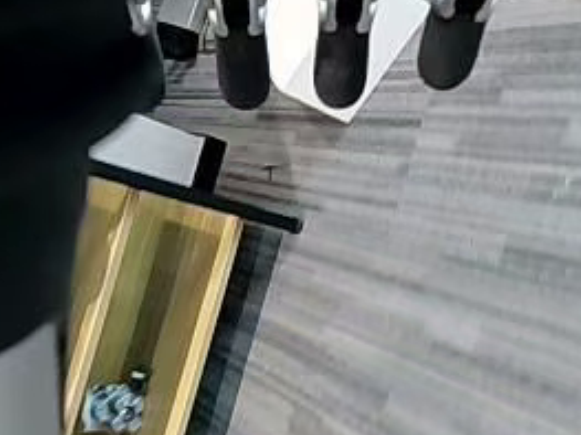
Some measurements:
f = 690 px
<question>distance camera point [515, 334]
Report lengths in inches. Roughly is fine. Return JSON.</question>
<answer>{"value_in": 31}</answer>
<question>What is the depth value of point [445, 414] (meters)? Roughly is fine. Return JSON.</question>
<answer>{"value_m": 0.83}</answer>
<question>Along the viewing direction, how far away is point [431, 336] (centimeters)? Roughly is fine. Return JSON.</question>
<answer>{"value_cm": 87}</answer>
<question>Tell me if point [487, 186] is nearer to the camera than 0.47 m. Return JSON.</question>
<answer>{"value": false}</answer>
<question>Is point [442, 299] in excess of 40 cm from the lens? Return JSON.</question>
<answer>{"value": true}</answer>
